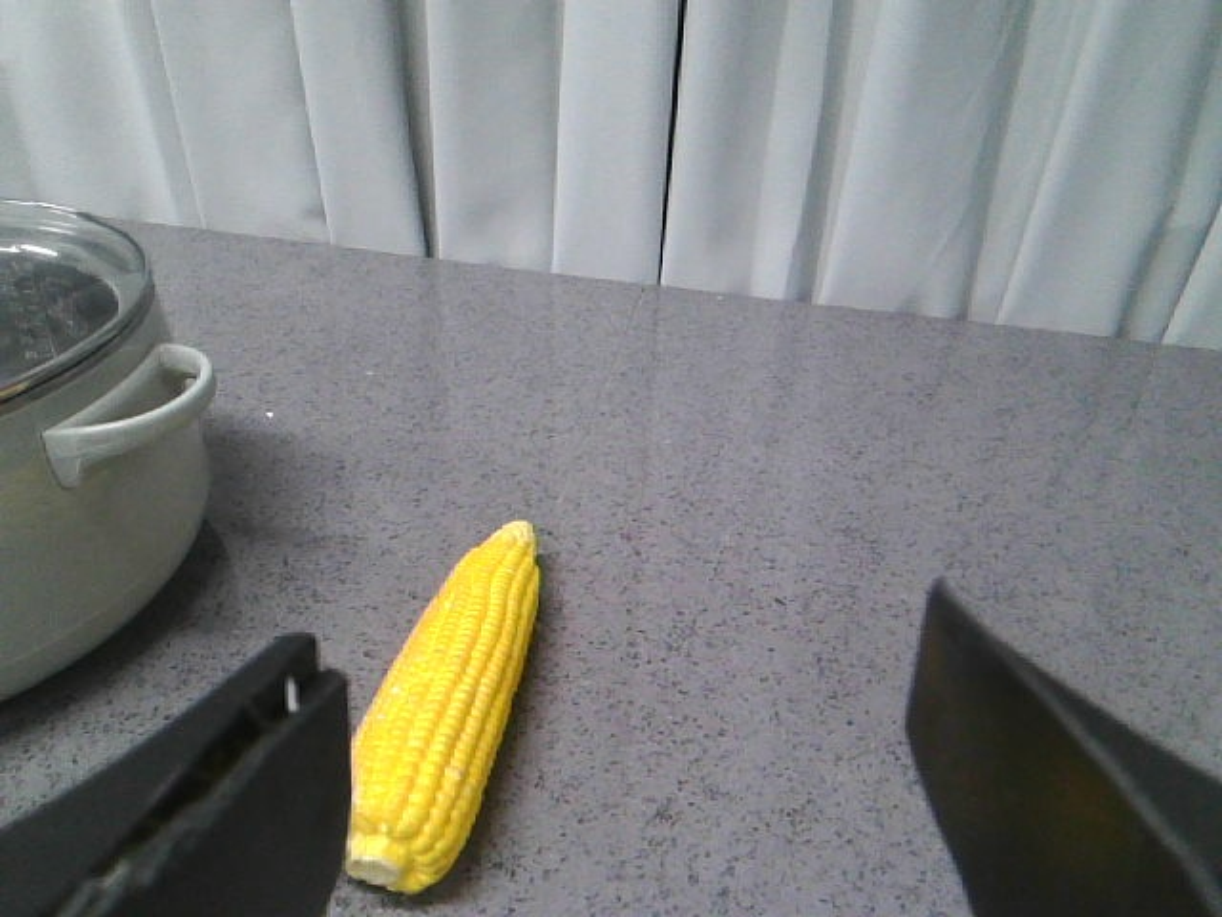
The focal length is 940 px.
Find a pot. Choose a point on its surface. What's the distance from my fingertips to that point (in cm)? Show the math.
Where the fingertips would meet: pixel (629, 694), depth ≈ 11.7 cm
Pot: pixel (104, 463), depth ≈ 35.9 cm
Ahead = object depth - fingertip depth = 35.9 - 11.7 = 24.2 cm
Right of the fingertips ≈ -19.3 cm
Down from the fingertips ≈ -2.2 cm
Total distance = √(ahead² + right² + down²) = √(24.2² + (-19.3)² + (-2.2)²) = 31.0 cm
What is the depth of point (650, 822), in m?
0.35
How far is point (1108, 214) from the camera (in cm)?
67.9
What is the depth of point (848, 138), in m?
0.69
